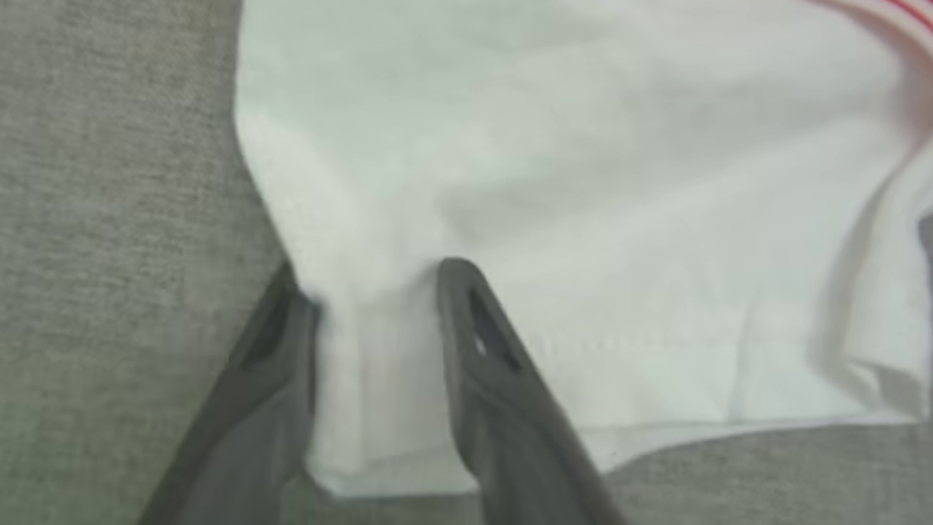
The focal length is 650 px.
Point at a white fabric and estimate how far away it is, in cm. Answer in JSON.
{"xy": [576, 113], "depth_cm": 10.2}
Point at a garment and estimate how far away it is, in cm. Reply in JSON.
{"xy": [647, 46], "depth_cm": 10.0}
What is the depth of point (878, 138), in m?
0.116
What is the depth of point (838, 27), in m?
0.111
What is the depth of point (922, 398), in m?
0.107
